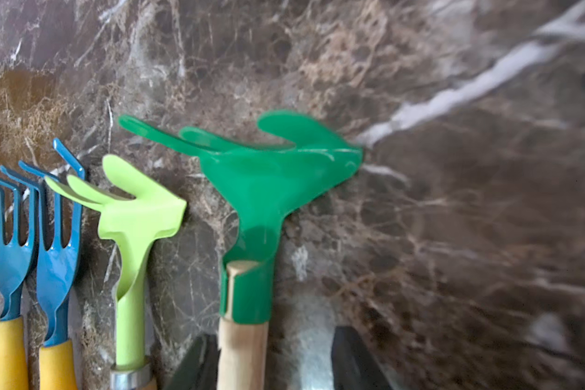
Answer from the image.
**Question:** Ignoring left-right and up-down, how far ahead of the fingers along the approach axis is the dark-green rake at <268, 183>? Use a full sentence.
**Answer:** The approach depth from the fingertips to the dark-green rake at <268, 183> is about 3.8 centimeters.

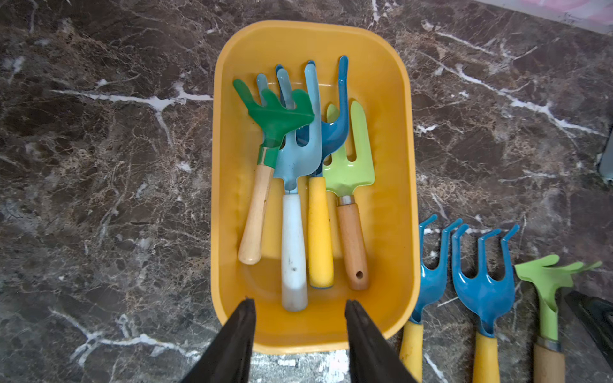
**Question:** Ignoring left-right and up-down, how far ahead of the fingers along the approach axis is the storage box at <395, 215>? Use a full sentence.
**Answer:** The approach depth from the fingertips to the storage box at <395, 215> is about 10.5 centimeters.

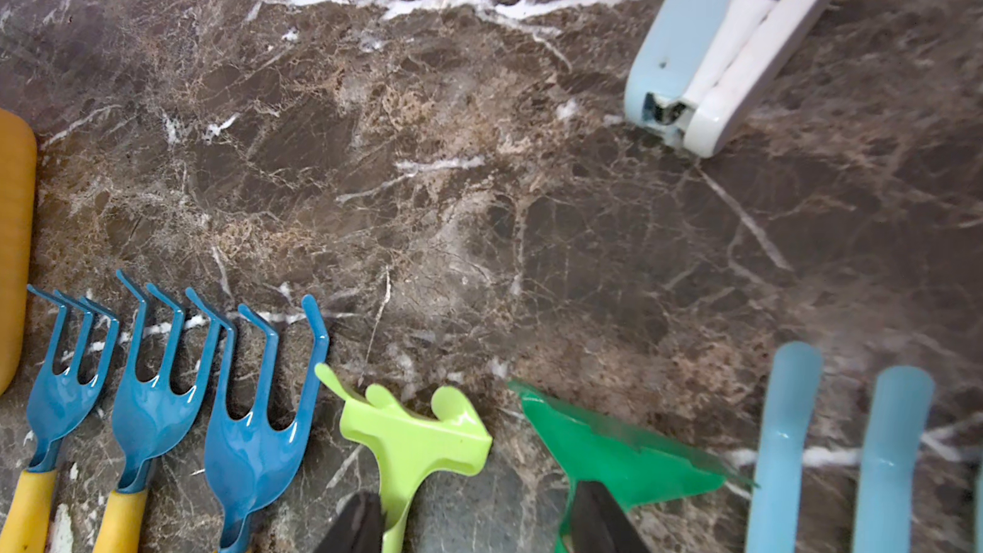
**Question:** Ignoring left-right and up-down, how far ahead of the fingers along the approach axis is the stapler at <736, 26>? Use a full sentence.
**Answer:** The approach depth from the fingertips to the stapler at <736, 26> is about 9.5 centimeters.

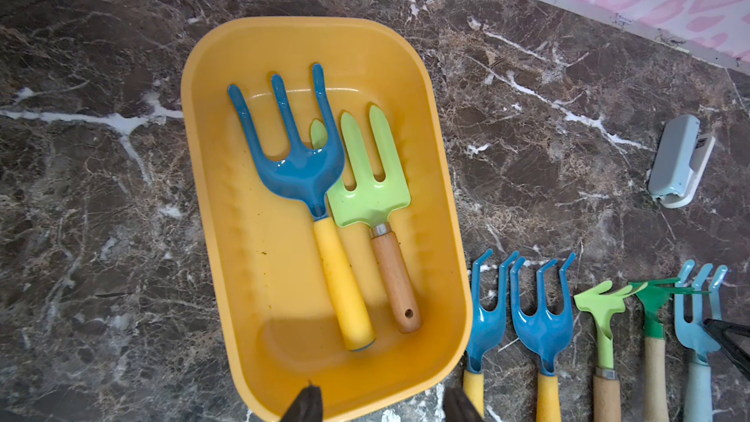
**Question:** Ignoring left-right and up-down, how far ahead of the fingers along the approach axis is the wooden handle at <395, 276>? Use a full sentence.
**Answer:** The approach depth from the fingertips to the wooden handle at <395, 276> is about 14.5 centimeters.

